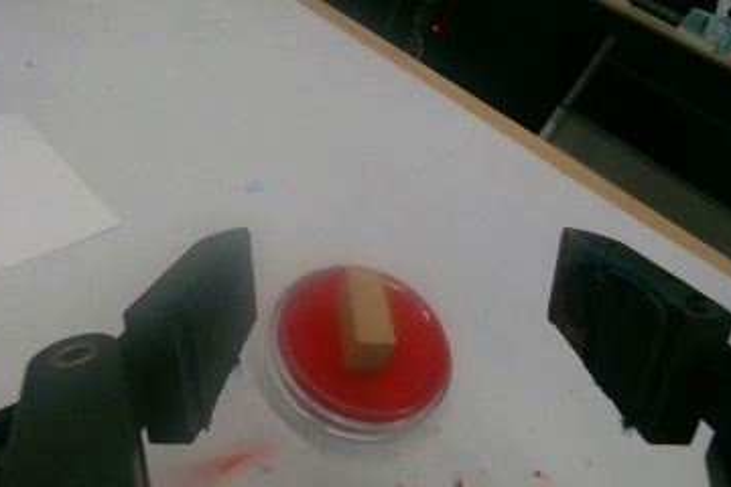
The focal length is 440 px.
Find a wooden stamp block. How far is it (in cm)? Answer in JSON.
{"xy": [364, 321], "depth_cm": 16.1}
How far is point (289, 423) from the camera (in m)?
0.165
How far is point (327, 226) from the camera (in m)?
0.249
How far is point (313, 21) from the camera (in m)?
0.467
